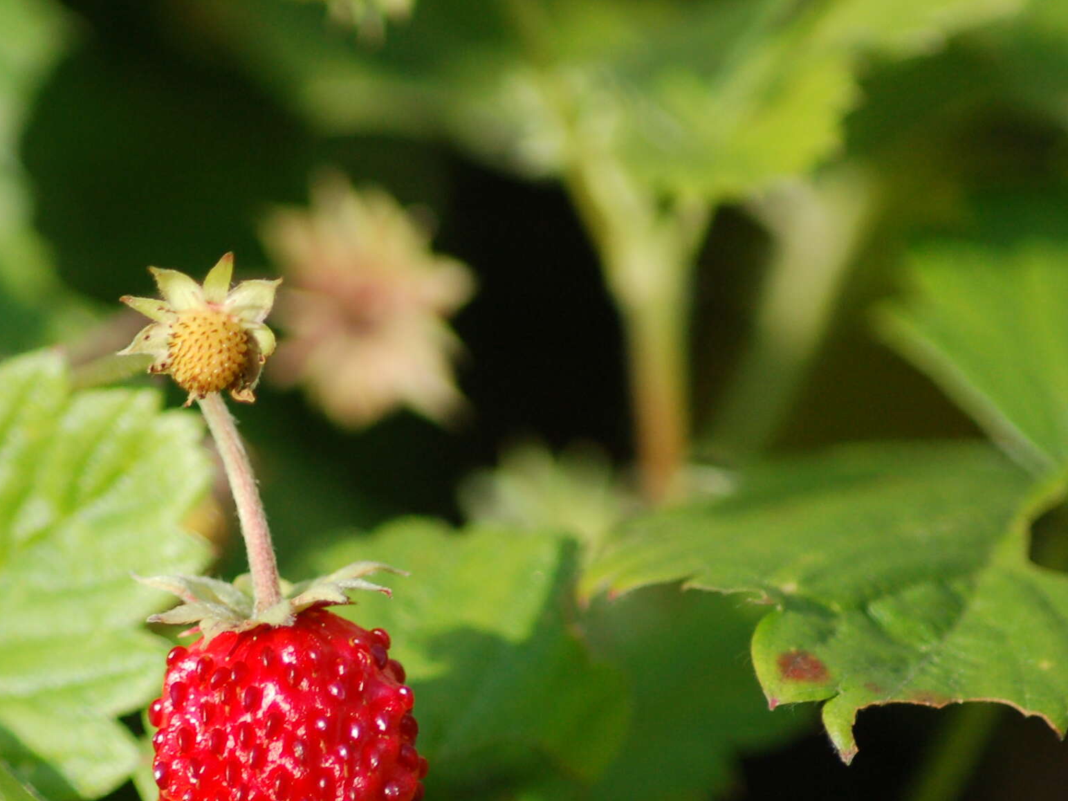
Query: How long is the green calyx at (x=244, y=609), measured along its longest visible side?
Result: Best guess, 0.012 m.
